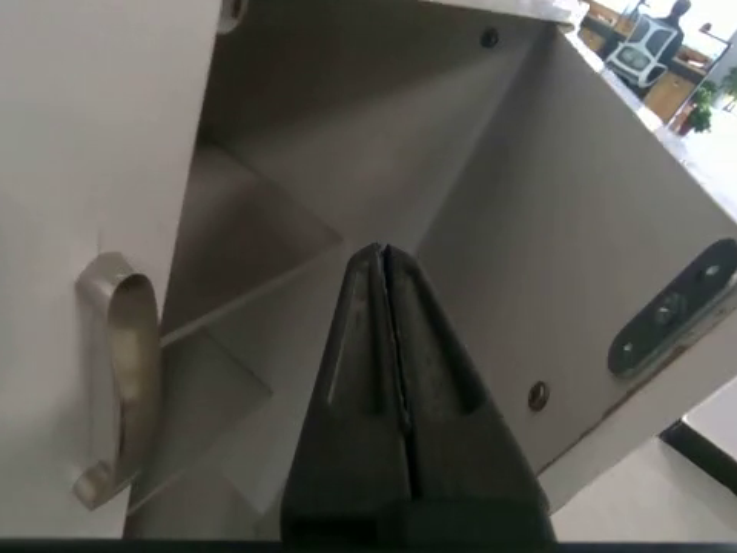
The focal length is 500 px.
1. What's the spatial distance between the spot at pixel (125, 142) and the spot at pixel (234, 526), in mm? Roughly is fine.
540 mm
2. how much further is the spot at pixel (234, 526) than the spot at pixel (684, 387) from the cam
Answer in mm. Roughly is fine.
428 mm
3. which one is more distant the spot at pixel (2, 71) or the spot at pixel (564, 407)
the spot at pixel (564, 407)
